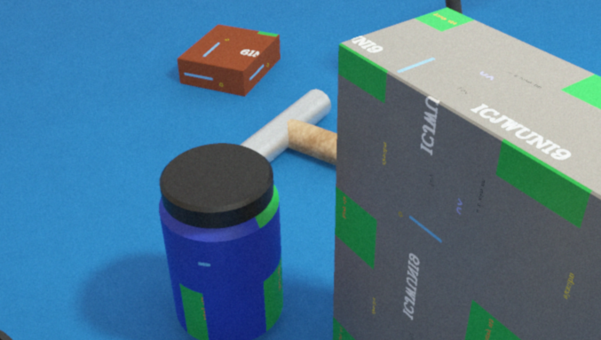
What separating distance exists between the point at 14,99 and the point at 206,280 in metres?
0.385

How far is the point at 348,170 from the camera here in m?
0.329

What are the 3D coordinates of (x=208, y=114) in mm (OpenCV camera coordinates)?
(-86, -52, 643)

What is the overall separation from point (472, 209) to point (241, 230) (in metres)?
0.146

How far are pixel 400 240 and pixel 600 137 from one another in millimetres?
103

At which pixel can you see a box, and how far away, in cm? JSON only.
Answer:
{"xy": [229, 59], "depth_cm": 66.7}

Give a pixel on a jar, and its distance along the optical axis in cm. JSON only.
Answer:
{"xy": [223, 242], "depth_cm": 36.9}

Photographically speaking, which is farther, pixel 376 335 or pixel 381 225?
pixel 376 335

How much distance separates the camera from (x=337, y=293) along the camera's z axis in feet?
1.263

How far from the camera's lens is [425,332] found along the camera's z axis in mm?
322

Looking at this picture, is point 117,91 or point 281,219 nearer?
point 281,219

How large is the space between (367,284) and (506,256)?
0.357ft

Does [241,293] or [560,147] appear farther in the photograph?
[241,293]

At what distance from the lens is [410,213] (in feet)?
0.978

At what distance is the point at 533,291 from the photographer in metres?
0.251

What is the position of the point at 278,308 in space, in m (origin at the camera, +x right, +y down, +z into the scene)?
(-0.014, 0.086, 0.430)

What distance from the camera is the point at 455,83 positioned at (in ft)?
0.880

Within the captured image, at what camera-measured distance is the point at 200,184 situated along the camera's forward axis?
37.6cm

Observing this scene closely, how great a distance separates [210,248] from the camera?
1.217ft
